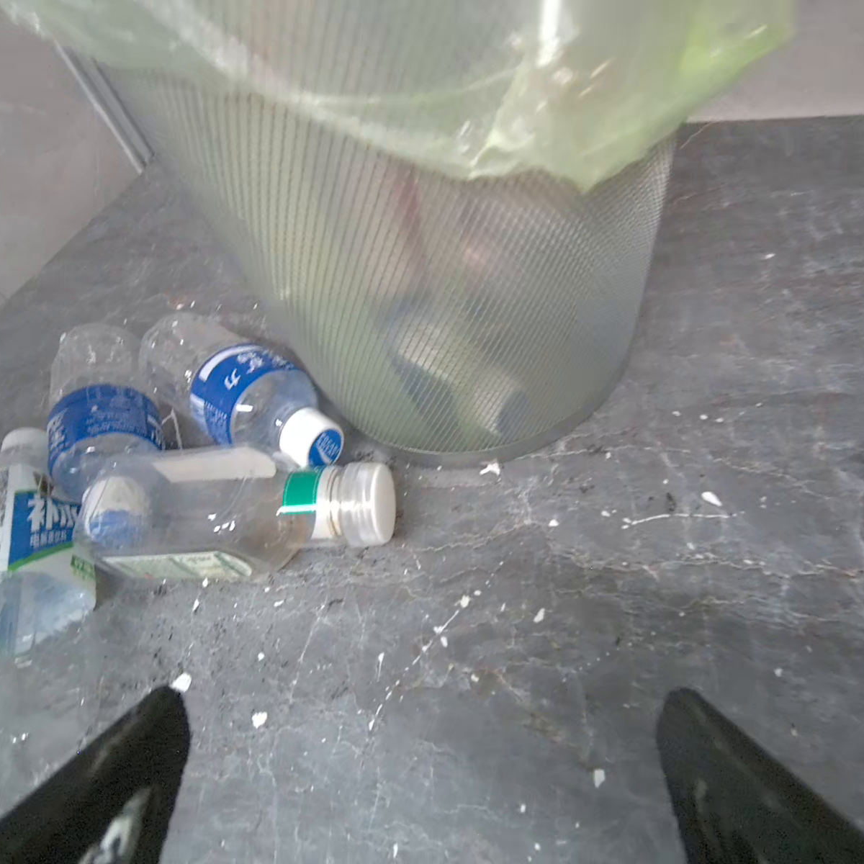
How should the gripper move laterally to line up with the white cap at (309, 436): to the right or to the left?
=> left
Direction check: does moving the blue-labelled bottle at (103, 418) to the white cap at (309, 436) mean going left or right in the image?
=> right
